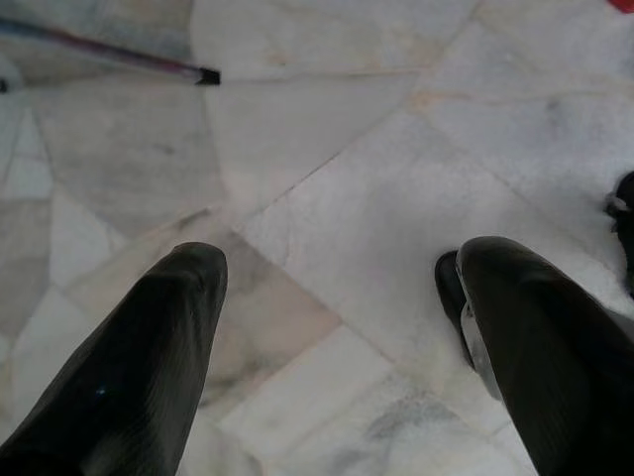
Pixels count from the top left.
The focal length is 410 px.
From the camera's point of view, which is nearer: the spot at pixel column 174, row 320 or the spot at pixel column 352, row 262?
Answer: the spot at pixel column 174, row 320
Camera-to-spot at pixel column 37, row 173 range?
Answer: 74.5 centimetres
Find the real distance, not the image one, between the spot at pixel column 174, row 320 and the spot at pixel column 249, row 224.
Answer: 59.7 centimetres
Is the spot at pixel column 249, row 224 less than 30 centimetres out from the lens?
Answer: no
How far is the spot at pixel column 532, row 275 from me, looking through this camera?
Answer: 7.6 centimetres
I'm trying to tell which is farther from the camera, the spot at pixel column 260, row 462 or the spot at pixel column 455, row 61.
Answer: the spot at pixel column 260, row 462
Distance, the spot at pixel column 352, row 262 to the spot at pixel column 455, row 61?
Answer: 33.4 centimetres
